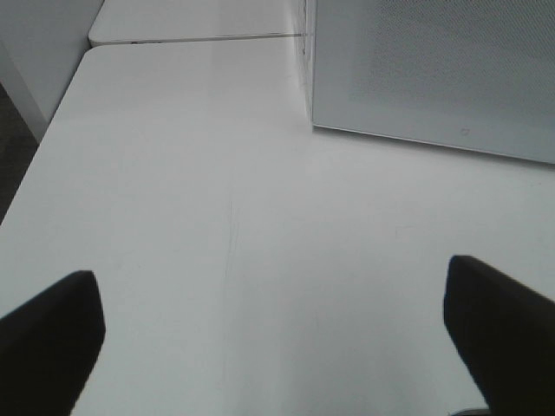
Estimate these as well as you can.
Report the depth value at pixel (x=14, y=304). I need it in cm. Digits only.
40.5
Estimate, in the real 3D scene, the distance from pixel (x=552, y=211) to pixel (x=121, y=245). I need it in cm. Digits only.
44.8
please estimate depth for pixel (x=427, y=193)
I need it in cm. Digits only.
47.3
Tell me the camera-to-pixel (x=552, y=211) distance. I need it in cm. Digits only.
45.0
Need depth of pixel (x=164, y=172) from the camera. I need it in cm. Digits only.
51.3
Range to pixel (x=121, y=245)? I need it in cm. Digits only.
44.4
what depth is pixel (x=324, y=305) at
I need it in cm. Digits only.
39.2
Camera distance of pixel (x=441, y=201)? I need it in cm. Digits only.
46.4
